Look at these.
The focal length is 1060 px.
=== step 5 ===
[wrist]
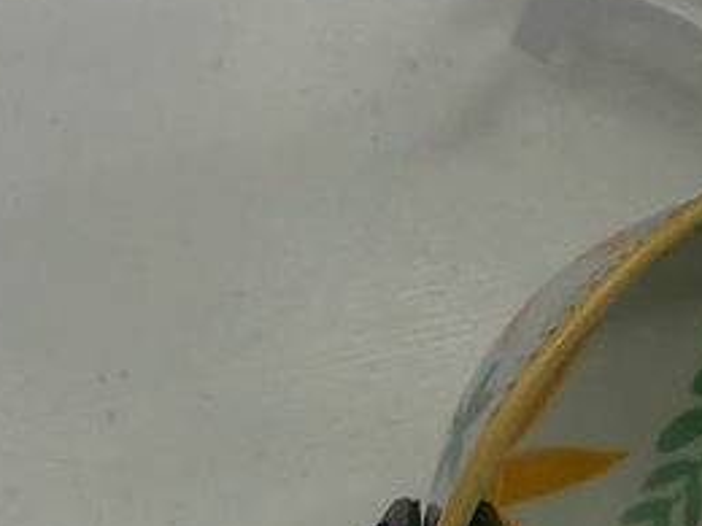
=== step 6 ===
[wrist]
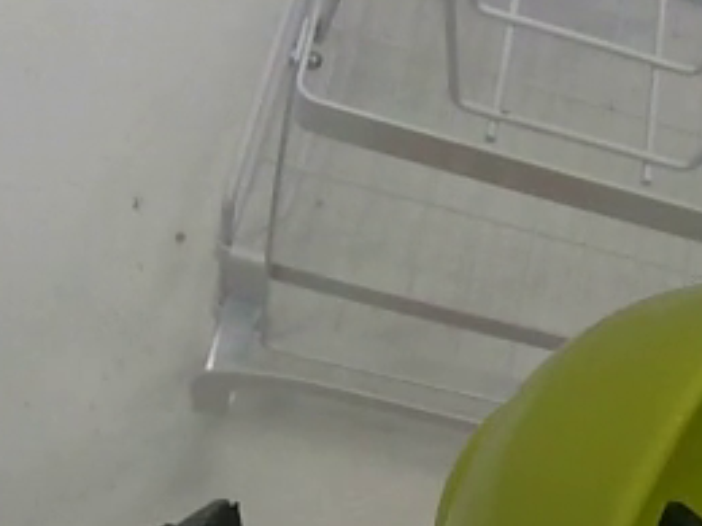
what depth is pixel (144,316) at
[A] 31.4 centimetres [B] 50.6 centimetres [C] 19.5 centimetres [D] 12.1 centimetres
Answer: [B] 50.6 centimetres
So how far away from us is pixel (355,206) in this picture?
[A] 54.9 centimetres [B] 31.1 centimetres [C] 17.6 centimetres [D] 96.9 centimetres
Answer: [A] 54.9 centimetres
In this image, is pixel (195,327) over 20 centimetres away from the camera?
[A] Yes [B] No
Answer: [A] Yes
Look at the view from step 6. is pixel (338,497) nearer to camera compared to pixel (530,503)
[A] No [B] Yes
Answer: [A] No
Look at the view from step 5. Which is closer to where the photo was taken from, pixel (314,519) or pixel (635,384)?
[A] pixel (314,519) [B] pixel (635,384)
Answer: [B] pixel (635,384)
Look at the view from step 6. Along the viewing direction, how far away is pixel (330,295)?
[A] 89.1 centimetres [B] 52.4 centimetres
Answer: [B] 52.4 centimetres
